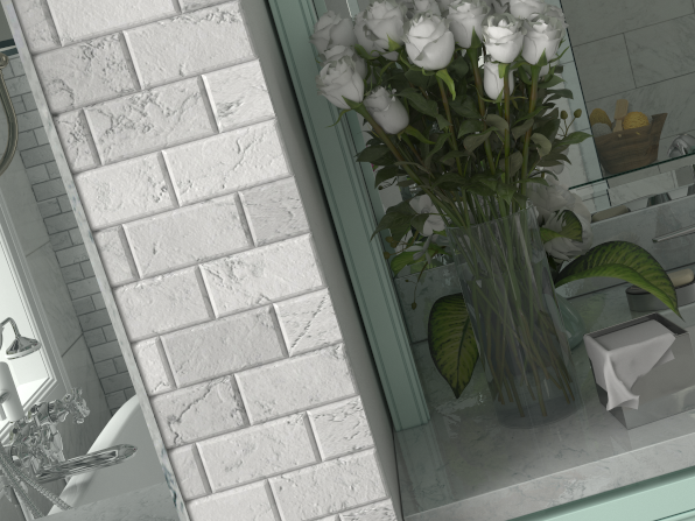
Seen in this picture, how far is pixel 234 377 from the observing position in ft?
3.97

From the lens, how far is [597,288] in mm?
1987

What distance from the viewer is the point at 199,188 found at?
3.81 feet

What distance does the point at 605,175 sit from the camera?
6.42ft

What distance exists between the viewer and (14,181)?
1.34 m

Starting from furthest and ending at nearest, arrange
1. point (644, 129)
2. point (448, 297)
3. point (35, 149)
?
point (644, 129) → point (448, 297) → point (35, 149)

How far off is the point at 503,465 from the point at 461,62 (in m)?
0.54

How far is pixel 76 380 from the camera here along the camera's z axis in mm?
1397

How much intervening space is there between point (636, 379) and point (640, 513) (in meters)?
0.17

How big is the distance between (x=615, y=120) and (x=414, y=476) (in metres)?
0.87

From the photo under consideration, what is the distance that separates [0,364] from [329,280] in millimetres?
469

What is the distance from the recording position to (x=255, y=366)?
121 centimetres

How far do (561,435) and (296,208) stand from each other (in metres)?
0.52

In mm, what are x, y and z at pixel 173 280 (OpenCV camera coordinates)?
(-195, 22, 1182)

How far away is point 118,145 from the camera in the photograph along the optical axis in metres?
1.15

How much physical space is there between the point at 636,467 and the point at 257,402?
49 cm

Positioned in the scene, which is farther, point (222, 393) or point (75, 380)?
point (75, 380)

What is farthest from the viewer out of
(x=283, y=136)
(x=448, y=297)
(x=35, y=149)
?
(x=448, y=297)

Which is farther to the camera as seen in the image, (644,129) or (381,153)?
(644,129)

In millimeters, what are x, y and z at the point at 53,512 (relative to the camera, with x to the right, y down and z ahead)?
(-393, 337, 1434)

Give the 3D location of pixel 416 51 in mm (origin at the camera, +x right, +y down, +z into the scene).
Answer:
(85, -255, 1253)

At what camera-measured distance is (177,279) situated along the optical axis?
118 cm

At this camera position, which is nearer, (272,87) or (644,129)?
(272,87)
